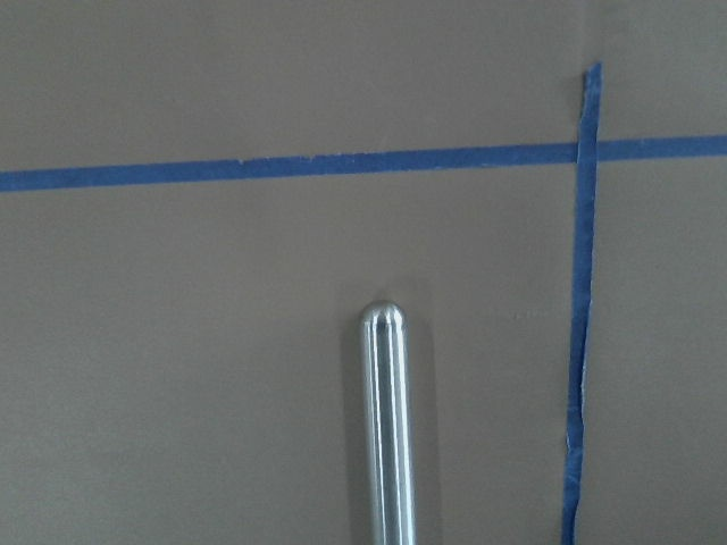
distance camera to pixel <15, 31>: 24.2cm
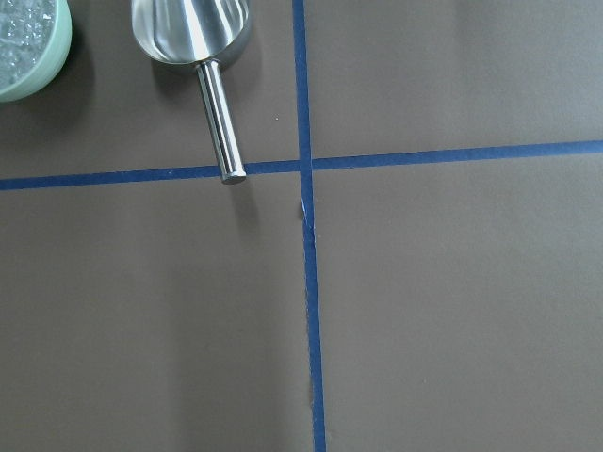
distance camera to pixel <181, 434>: 37.2cm
